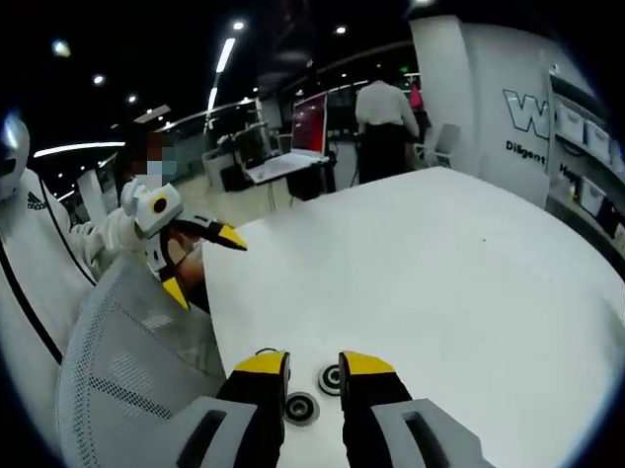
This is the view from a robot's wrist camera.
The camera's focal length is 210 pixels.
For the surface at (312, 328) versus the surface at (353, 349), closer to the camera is the surface at (353, 349).
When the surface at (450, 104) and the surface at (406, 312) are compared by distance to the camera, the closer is the surface at (406, 312).
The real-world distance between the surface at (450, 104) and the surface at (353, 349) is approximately 97.1 inches.
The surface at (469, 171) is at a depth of 64.1 inches.
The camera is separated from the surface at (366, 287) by 13.0 inches.
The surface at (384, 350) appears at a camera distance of 9.0 inches.
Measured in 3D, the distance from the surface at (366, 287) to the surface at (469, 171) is 83.9 inches.
